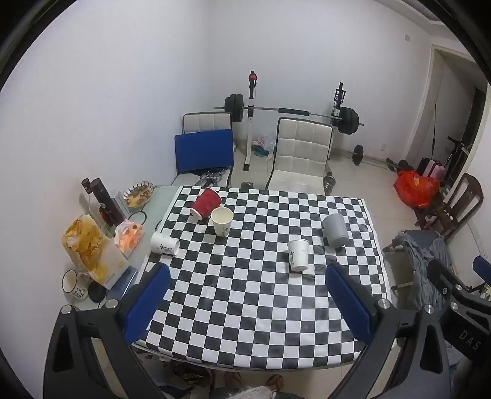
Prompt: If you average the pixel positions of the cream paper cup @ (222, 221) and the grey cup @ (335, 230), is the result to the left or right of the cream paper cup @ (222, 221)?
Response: right

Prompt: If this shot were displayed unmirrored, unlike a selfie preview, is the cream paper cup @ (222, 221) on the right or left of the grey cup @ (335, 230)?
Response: left

